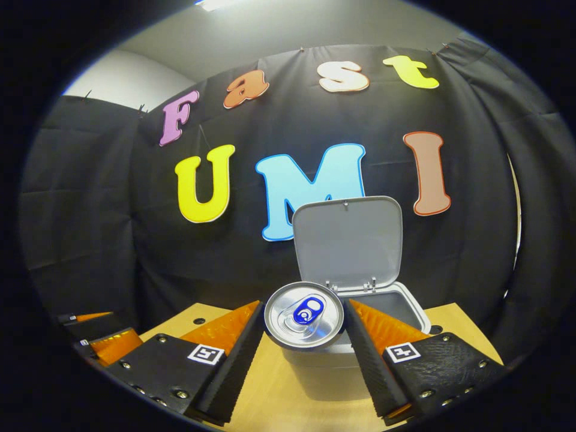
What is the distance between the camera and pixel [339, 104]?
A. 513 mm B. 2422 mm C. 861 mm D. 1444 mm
A
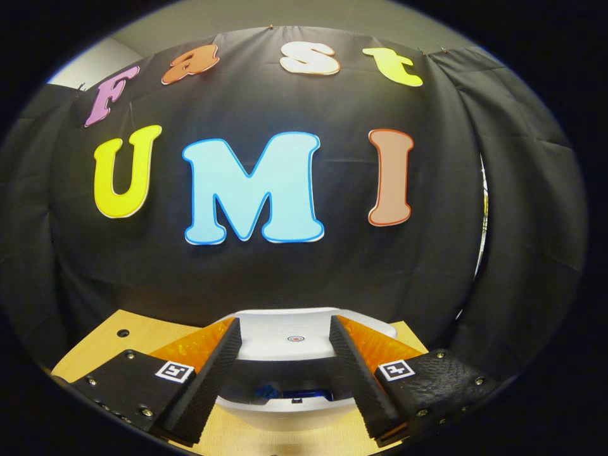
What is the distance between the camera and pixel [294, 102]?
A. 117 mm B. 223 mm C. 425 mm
C
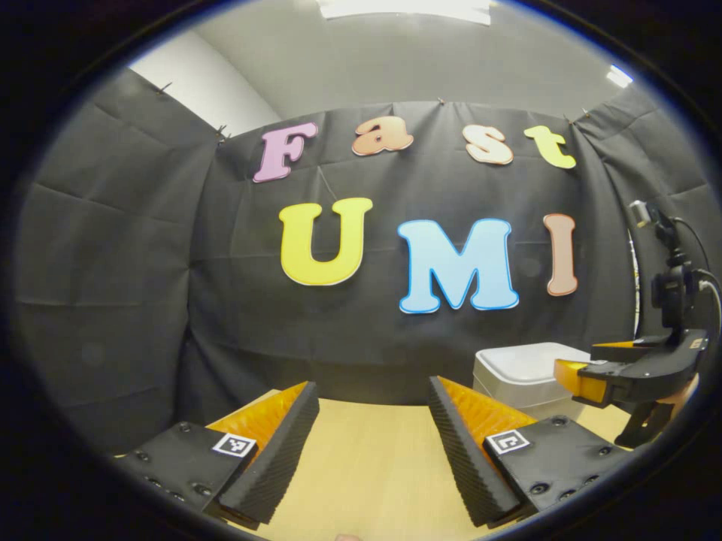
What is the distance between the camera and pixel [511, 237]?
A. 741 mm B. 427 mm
A
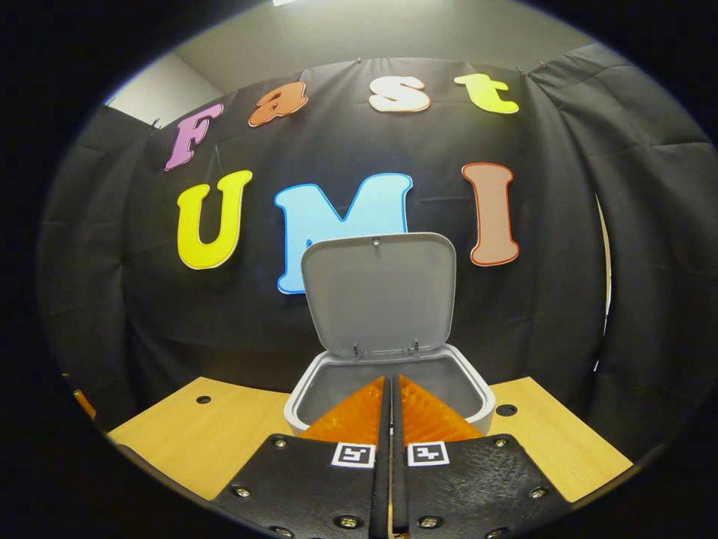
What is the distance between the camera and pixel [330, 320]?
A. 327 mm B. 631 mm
A
